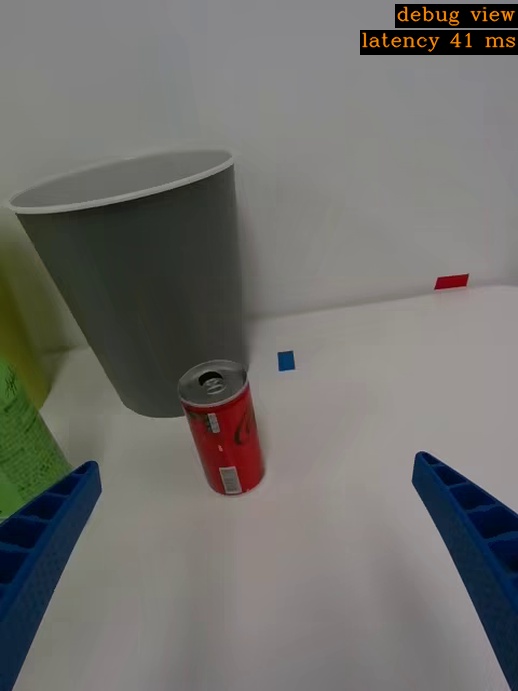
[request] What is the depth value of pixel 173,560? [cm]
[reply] 30.9
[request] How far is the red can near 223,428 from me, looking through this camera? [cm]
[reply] 30.2
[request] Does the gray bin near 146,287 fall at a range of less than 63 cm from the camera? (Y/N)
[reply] Y
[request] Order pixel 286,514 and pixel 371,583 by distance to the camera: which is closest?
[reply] pixel 371,583
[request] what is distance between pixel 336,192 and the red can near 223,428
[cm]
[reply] 32.7
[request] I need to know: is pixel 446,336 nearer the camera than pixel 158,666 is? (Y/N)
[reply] N
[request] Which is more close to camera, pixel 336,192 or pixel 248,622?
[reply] pixel 248,622
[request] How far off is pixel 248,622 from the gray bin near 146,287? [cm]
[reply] 25.4
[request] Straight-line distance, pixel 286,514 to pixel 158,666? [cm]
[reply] 12.8
